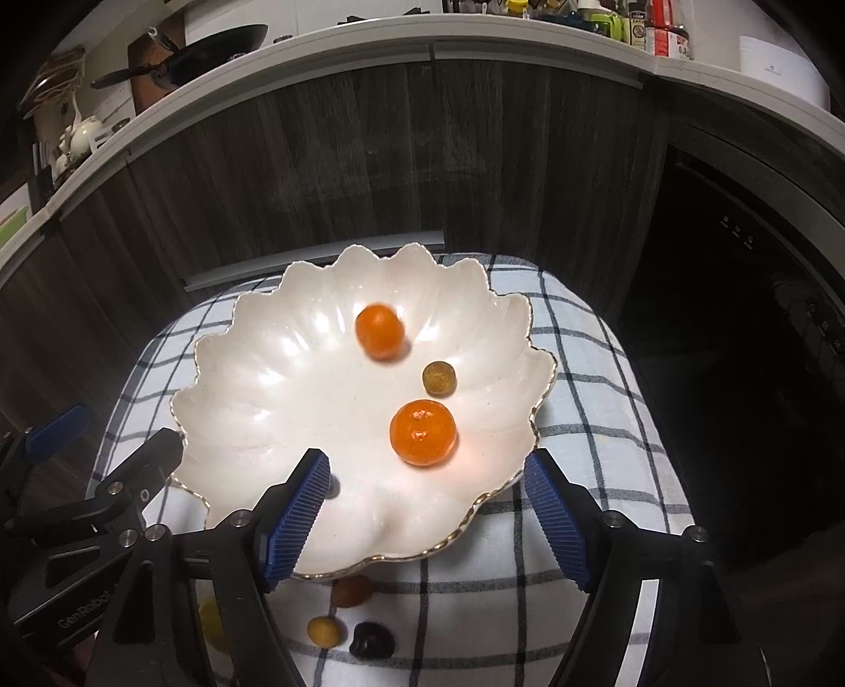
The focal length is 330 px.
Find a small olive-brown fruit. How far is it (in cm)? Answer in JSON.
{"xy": [439, 378], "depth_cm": 24.7}
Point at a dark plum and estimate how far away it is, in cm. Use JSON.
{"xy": [374, 640], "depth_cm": 13.4}
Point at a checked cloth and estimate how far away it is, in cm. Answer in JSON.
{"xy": [581, 423], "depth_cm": 23.1}
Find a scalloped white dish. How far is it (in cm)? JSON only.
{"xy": [253, 402], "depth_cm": 26.2}
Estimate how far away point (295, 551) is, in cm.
7.8
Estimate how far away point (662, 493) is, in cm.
18.8
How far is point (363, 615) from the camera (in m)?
0.159
